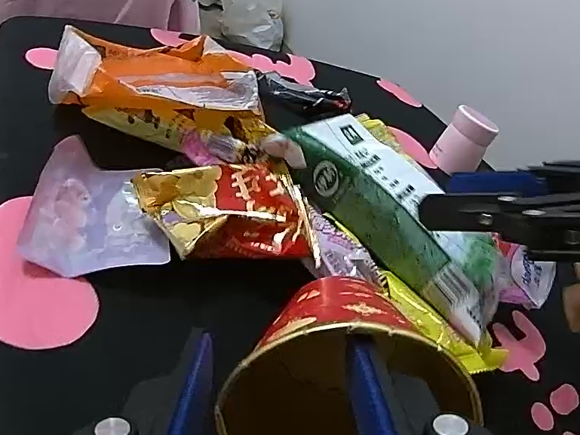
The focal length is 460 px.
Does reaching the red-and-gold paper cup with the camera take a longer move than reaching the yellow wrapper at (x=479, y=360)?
No.
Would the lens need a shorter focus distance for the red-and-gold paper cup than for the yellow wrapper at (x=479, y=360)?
Yes.
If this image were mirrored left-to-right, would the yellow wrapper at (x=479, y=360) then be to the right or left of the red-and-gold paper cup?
Left.
